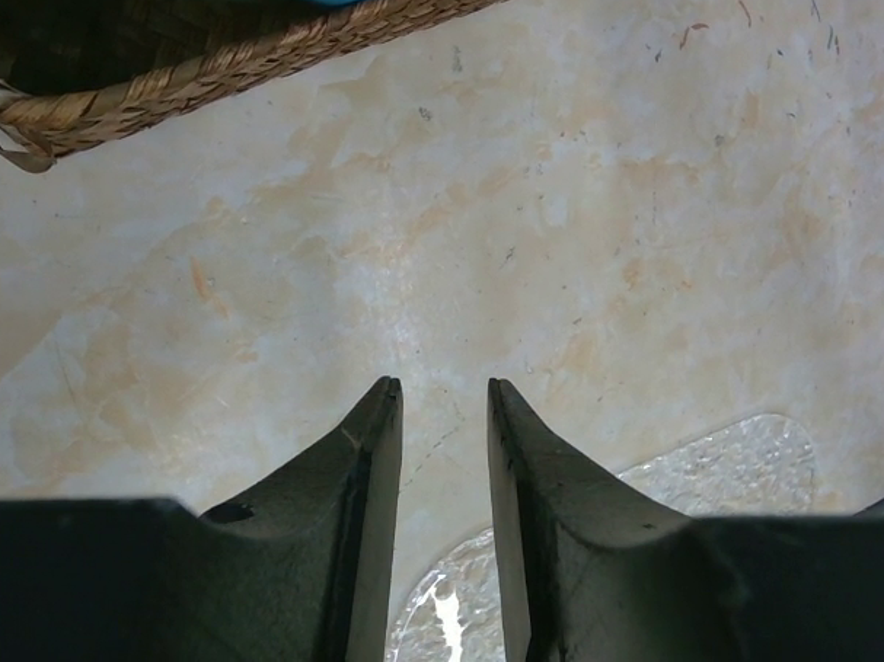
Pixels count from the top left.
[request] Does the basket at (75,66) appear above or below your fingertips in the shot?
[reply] The basket at (75,66) appears above the fingertips in the shot.
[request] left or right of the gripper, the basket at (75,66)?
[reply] That's left.
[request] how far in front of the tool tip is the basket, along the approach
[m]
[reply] 0.097 m more.
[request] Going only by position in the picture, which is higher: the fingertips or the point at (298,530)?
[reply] The fingertips are higher in the picture.
